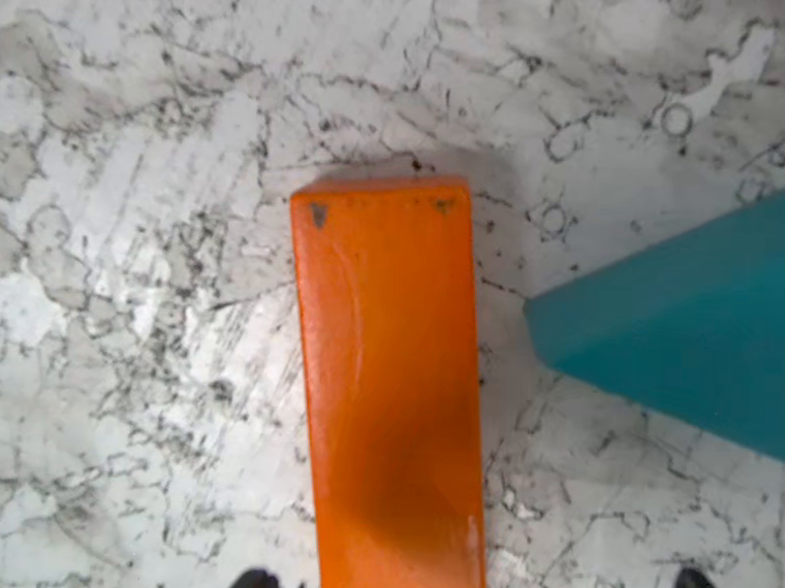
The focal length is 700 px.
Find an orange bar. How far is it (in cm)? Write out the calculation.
Pixel: (386, 232)
Opposite edges: (312, 454), (479, 446)
Apparent span = √((479 - 312)² + (454 - 446)²) = 167 px
Real span ≈ 2.7 cm
Distance from the camera = focal length × real span / apparent span = 700 × 2.7 / 167 = 11.3 cm
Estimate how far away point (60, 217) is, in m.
0.12
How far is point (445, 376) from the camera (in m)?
0.11
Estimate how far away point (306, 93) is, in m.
0.12
